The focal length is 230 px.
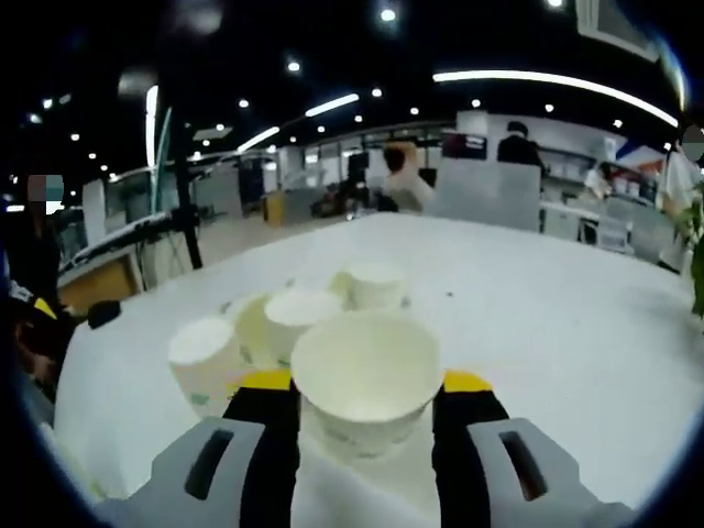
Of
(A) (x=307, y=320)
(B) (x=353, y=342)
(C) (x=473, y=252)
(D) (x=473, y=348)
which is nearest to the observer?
(B) (x=353, y=342)

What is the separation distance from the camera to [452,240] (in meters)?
0.587

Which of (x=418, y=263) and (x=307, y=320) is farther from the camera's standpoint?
(x=418, y=263)

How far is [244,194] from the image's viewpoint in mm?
5085

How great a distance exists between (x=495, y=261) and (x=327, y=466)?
46.1cm

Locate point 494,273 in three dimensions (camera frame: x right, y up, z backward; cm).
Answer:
(23.6, -1.0, -37.4)

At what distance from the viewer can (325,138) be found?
4912 millimetres

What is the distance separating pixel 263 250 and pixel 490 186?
2.723ft

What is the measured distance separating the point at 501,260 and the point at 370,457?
1.500 ft

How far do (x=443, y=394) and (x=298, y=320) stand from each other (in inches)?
3.55

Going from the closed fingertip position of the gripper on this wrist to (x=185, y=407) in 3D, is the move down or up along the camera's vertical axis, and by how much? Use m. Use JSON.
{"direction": "down", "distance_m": 0.069}

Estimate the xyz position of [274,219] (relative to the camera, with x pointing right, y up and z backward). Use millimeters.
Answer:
(-2078, 1134, -5101)

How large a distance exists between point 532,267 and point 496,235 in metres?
0.264

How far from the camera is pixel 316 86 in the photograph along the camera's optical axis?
10.360 feet

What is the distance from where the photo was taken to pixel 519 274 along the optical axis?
1.195ft

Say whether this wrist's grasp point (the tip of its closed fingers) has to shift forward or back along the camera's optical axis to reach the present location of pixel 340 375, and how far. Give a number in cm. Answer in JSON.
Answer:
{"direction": "back", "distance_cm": 3.4}

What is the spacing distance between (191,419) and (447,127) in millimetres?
5748

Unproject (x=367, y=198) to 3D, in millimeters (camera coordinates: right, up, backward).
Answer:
(101, 1525, -4977)

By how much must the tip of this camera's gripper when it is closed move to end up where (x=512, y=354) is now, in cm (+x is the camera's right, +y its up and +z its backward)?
(13.8, -3.2, -6.1)

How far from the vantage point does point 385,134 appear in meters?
4.979

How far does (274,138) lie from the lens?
4.738m

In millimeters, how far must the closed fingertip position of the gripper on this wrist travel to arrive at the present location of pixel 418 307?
175

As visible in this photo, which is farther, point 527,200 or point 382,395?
point 527,200

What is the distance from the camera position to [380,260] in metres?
0.461

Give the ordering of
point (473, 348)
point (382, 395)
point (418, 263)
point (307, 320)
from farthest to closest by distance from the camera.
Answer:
point (418, 263) > point (473, 348) > point (307, 320) > point (382, 395)

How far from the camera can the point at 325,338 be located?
11.0cm

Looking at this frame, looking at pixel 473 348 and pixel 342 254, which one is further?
pixel 342 254
